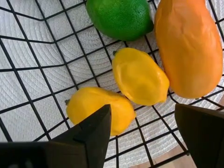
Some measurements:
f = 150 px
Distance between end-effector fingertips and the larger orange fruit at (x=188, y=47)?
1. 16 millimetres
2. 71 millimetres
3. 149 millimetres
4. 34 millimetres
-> 2. 71 millimetres
